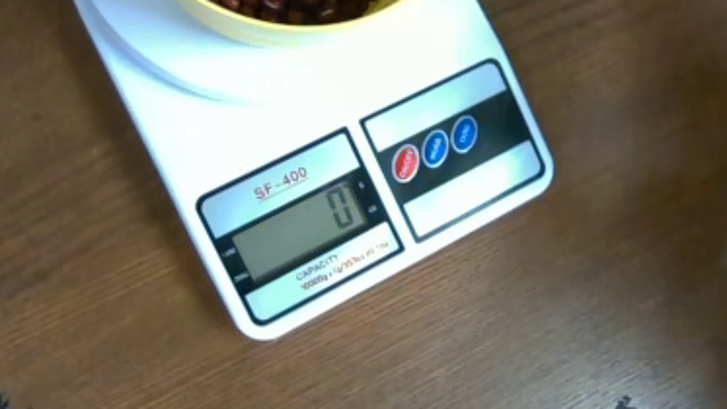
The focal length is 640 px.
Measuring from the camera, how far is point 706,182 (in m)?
0.318

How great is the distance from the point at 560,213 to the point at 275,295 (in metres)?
0.138

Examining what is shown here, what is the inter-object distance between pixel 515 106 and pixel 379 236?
0.083 meters

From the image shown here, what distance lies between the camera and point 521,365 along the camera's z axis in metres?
0.282

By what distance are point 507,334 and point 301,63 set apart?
0.147 meters

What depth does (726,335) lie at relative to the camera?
1.011ft

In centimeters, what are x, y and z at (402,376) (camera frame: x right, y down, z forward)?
(1.6, 7.3, 26.9)

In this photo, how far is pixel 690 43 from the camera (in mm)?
328

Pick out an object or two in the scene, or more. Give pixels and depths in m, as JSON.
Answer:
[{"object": "grey display", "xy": [316, 226], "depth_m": 0.251}]

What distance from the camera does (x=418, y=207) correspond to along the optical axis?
263 mm

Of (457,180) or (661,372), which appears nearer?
(457,180)

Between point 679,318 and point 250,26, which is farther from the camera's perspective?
point 679,318

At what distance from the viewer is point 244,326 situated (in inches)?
9.48

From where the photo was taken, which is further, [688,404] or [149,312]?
[688,404]

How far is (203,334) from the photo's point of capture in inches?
9.93

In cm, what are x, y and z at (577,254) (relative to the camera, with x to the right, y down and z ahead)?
(9.7, 2.3, 29.6)

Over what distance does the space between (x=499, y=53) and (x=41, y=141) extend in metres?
0.195

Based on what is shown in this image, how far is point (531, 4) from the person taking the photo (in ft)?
1.016
